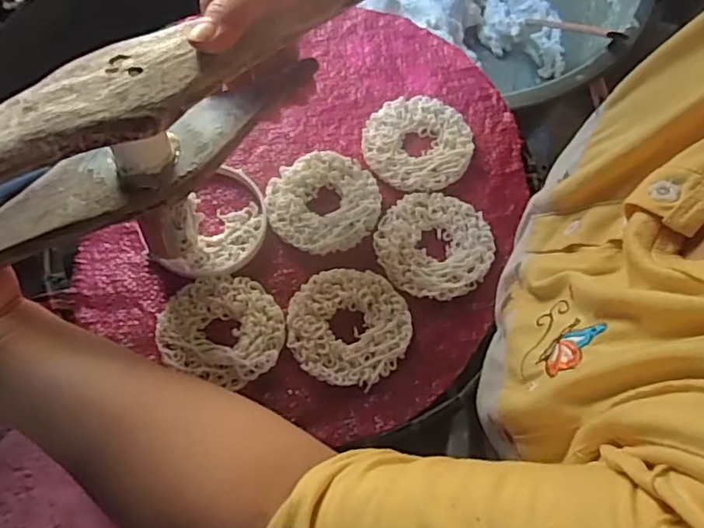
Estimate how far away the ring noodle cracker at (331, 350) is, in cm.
39.2
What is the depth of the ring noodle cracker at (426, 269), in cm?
41.8
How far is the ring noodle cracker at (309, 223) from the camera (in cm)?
43.1
